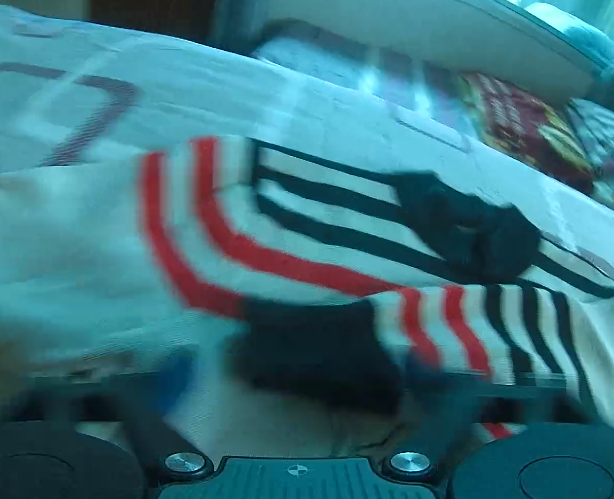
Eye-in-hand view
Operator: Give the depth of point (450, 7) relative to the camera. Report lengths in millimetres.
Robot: Roughly 1441 mm.
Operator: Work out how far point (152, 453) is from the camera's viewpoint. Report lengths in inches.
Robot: About 2.5 in from the camera.
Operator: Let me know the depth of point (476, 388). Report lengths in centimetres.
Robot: About 8.7 cm.
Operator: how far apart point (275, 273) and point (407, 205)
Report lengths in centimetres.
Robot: Somewhere around 12.8 cm.
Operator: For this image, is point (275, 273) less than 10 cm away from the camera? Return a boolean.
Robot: False
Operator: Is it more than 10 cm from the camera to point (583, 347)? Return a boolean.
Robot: True
